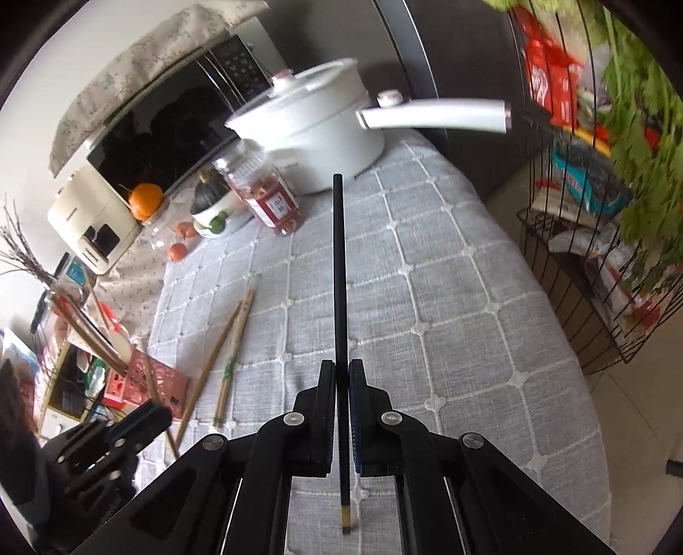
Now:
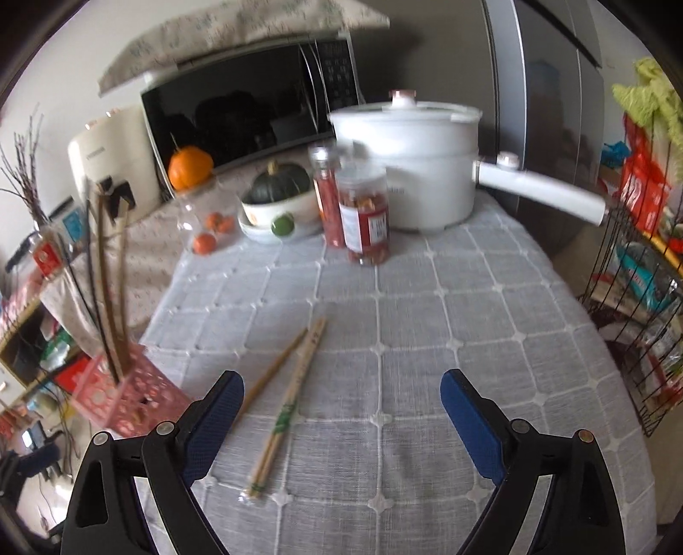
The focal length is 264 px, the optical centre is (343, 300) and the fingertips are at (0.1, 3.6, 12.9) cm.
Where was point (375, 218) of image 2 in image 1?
[271, 199]
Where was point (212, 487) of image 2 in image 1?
[196, 427]
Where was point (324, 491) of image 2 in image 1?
[253, 416]
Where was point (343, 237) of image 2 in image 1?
[261, 219]
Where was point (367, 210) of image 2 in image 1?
[261, 195]
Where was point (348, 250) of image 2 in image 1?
[269, 227]
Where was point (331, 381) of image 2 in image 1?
[257, 335]
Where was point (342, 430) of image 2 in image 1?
[262, 370]
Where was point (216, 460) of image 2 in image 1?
[197, 408]
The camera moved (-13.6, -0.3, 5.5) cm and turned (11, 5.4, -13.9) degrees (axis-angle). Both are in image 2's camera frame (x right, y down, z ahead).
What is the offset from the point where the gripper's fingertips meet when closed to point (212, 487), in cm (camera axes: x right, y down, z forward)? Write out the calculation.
Same point in image 1: (196, 427)
Lens distortion: too large to triangulate
Depth by eye ~ 15.9 cm
Right of the camera ~ -11.0 cm
Down from the camera ~ 15.7 cm
Offset = (right, down, depth) - fingertips = (-11.0, 15.7, 15.9) - (0.1, 3.6, 12.9) = (-11.1, 12.1, 3.0) cm
Would the fingertips close on that exact spot? no
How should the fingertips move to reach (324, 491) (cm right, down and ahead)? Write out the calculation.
Same point in image 1: (253, 416)
Lens distortion: too large to triangulate
Depth by eye ~ 15.6 cm
Right of the camera ~ -1.4 cm
Down from the camera ~ 14.0 cm
Offset = (right, down, depth) - fingertips = (-1.4, 14.0, 15.6) - (0.1, 3.6, 12.9) = (-1.5, 10.4, 2.7) cm
Would the fingertips close on that exact spot? no
